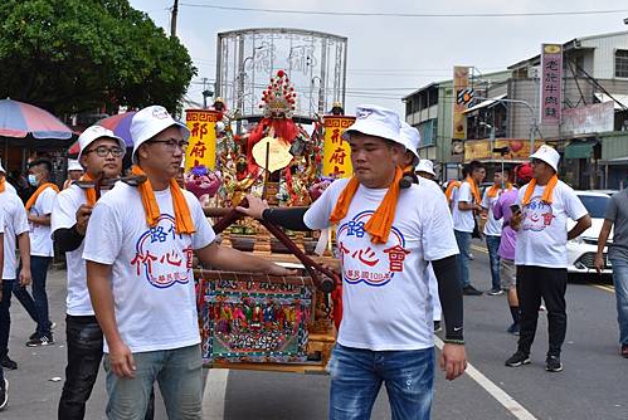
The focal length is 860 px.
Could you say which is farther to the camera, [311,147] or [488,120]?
[488,120]

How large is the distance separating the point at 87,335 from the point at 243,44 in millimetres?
5635

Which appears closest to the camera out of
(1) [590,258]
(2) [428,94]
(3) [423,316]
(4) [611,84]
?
(3) [423,316]

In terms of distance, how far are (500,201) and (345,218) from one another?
312 inches

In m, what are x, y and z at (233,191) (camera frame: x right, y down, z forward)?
(-0.70, -0.16, 7.53)

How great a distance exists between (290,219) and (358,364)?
0.94m

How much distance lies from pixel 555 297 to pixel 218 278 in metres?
3.81

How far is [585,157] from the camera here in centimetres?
4030

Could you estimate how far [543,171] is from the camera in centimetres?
797

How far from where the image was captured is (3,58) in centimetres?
1950

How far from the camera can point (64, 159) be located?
22338mm

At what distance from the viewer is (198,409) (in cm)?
384

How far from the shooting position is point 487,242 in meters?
13.5

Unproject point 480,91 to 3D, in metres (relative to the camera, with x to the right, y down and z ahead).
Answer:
(12.12, -8.68, 63.26)

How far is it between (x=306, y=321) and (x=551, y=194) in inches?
135

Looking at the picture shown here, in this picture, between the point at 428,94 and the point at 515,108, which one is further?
the point at 428,94

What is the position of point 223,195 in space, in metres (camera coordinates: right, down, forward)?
(-0.79, -0.13, 7.49)

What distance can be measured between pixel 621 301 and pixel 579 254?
6.21 metres

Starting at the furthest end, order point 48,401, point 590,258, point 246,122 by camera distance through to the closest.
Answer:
point 590,258
point 246,122
point 48,401

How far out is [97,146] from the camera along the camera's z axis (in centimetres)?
476

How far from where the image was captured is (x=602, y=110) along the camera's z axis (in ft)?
127

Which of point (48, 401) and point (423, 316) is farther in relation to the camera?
point (48, 401)

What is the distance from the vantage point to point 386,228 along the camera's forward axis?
148 inches
